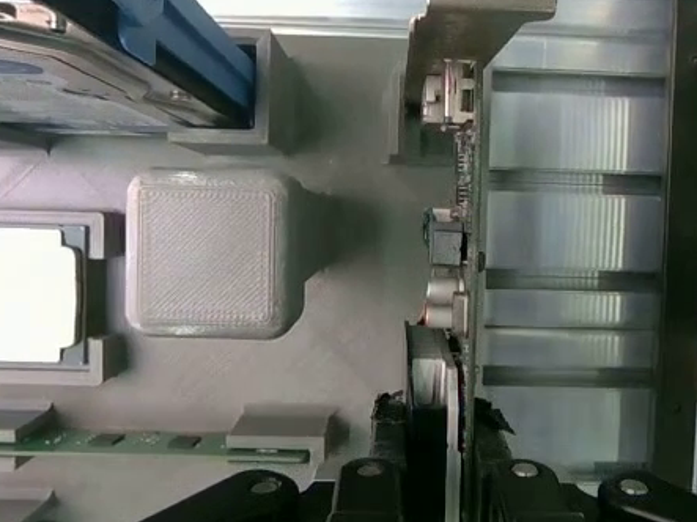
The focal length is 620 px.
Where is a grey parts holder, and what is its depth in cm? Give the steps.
Location: (221, 258)
Edge pixels: (222, 170), (222, 337)
Size in the image = 337 − 170 = 167 px
Actual size ≈ 2.8 cm
Depth = focal length × actual size ÷ size in the image = 620 × 2.8 ÷ 167 = 10.4 cm
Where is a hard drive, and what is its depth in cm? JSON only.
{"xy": [49, 21], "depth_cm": 9.8}
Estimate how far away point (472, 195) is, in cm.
14.0
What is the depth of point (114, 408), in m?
0.241
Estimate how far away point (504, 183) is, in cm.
25.0
